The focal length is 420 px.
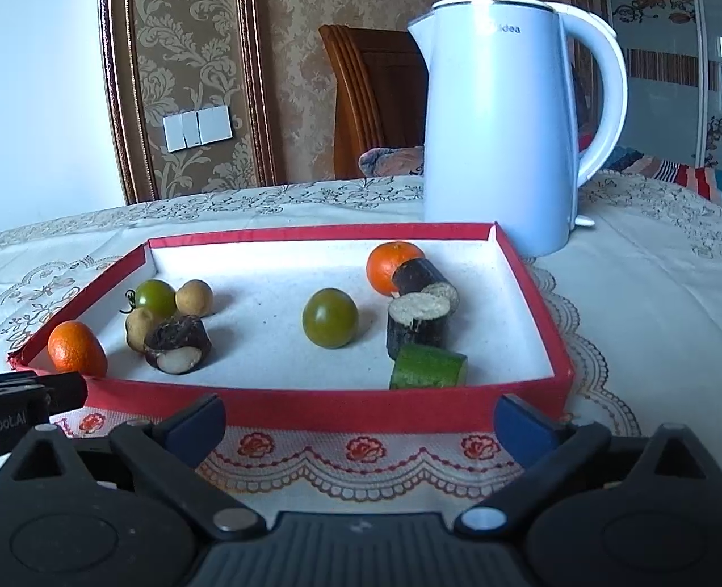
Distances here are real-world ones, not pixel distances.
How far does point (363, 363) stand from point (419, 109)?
1.26m

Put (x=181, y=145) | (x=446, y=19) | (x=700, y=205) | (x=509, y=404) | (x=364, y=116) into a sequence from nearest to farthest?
(x=509, y=404) < (x=446, y=19) < (x=700, y=205) < (x=181, y=145) < (x=364, y=116)

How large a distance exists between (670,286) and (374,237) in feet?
0.85

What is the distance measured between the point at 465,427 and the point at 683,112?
11.770 ft

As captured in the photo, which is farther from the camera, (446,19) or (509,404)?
(446,19)

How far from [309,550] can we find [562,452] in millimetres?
53

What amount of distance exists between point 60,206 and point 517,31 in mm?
1044

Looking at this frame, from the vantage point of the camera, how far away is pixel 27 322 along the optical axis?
12.38 inches

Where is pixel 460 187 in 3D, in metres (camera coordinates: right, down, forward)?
(0.089, -0.095, 0.363)

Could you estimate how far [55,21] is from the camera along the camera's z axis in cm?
64.8

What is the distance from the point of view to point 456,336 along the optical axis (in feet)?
0.84

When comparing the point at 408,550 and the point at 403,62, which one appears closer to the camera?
the point at 408,550

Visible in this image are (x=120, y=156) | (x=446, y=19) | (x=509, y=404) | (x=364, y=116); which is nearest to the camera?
(x=509, y=404)

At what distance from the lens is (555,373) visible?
0.607 ft

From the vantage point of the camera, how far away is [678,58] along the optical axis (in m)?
2.18

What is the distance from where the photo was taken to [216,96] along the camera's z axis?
95.9 cm

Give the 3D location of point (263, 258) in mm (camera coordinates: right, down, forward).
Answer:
(-84, -31, 359)

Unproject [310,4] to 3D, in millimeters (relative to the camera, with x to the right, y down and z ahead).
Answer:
(-154, -883, 1068)

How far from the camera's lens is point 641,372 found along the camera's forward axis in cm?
20.7

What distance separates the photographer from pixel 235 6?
89.3cm

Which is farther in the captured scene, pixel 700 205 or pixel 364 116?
pixel 364 116

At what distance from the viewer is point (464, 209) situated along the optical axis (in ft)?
1.20

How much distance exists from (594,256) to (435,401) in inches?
10.41
